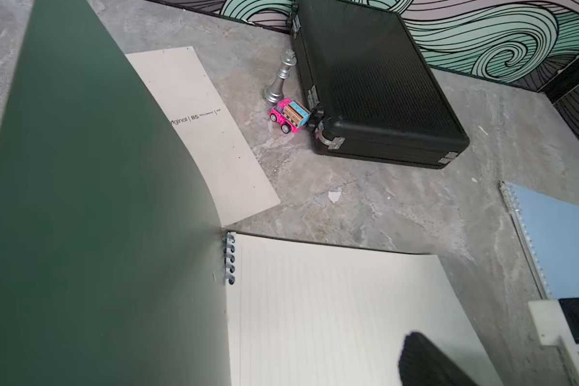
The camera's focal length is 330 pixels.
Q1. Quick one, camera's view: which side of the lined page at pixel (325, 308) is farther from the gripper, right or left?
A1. right

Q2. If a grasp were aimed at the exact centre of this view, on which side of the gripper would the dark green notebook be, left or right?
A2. left

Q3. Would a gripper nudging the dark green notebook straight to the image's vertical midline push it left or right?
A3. right

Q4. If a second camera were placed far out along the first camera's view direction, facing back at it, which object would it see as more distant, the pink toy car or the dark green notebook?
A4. the dark green notebook

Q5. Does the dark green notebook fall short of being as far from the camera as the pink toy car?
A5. yes

